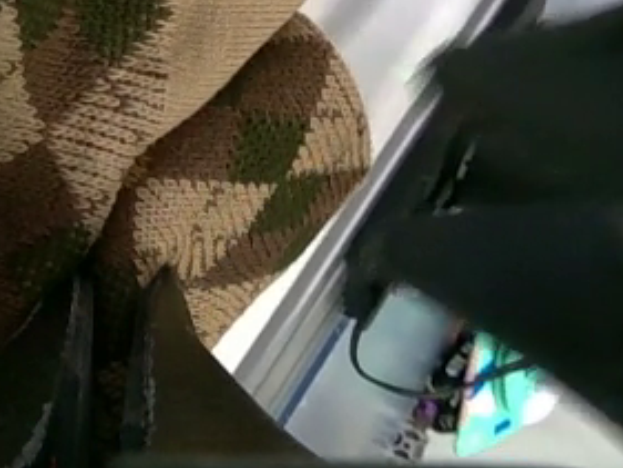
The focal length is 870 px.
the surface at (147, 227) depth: 13.2 cm
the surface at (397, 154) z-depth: 36.8 cm
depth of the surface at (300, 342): 35.1 cm
